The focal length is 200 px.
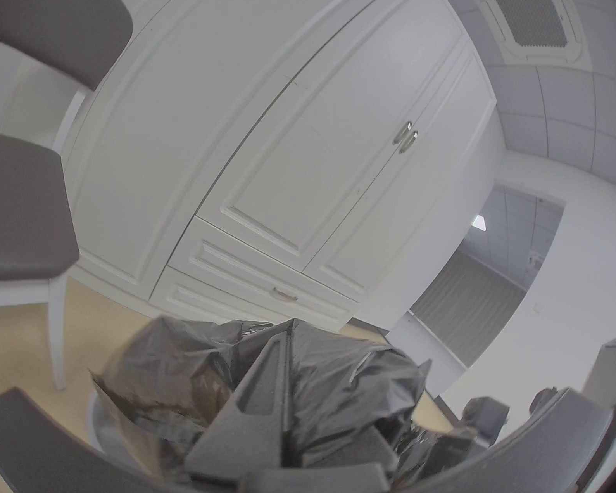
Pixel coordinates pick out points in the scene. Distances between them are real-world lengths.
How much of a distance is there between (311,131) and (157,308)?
75.2 cm

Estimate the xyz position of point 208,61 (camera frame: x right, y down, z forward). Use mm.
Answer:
(-227, -438, 325)

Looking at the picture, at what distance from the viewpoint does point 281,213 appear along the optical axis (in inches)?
22.85

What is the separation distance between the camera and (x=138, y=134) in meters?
0.341

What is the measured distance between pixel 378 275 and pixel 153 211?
872 mm

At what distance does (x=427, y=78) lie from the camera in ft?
1.750

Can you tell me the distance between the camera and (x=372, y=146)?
1.923 ft

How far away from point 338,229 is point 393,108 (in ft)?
1.469

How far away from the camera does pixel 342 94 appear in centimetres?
47.7

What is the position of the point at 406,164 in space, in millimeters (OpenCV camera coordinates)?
(366, -294, 664)

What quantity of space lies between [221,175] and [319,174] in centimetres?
27.7

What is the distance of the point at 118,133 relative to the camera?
31.6 centimetres

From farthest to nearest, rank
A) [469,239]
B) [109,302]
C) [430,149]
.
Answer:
[469,239] → [430,149] → [109,302]

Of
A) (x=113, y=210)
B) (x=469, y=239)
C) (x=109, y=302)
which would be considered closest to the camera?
(x=113, y=210)

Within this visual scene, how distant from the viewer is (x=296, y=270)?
0.692m

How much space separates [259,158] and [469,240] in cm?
668.6

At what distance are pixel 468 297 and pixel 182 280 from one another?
697.7 cm

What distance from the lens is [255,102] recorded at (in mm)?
414

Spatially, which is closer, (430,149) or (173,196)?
(173,196)

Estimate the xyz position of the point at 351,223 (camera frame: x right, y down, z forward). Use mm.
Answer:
(151, -80, 690)

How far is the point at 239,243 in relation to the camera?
22.43 inches

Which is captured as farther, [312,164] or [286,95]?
[312,164]

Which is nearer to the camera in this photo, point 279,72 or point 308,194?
point 279,72
